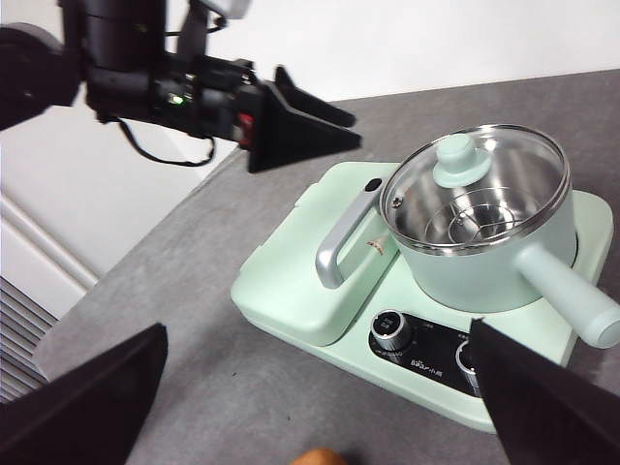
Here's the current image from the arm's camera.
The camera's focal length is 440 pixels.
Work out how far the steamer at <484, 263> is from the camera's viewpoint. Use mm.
About 338 mm from the camera.

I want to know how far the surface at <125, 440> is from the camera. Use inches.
Somewhere near 4.0 in.

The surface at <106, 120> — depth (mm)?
Approximately 340 mm.

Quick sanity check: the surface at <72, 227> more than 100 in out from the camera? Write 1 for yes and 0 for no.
0

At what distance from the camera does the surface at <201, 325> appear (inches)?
It's 24.8 in away.

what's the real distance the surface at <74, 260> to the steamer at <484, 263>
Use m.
It's about 1.335 m.

